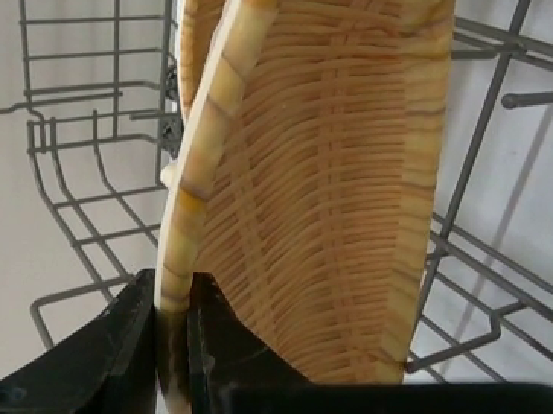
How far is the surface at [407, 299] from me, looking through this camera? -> 0.203 m
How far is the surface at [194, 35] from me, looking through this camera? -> 0.253 m
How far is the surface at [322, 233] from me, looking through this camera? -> 0.185 m
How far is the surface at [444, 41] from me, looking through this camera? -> 0.167 m
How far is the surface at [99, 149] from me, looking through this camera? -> 0.547 m
